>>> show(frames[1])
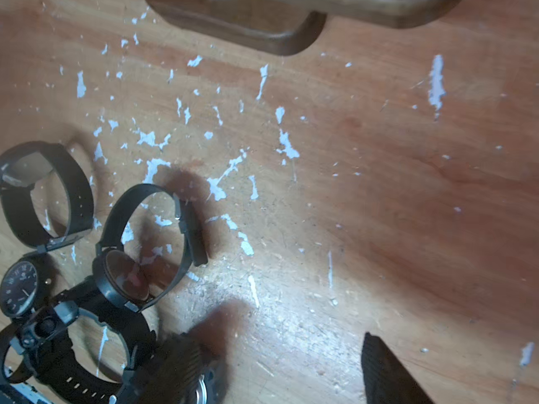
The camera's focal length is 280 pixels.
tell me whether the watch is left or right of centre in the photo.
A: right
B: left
B

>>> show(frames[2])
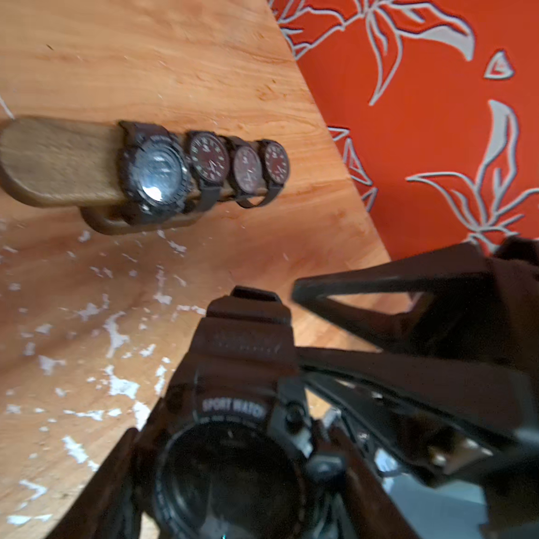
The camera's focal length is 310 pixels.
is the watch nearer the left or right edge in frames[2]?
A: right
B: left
B

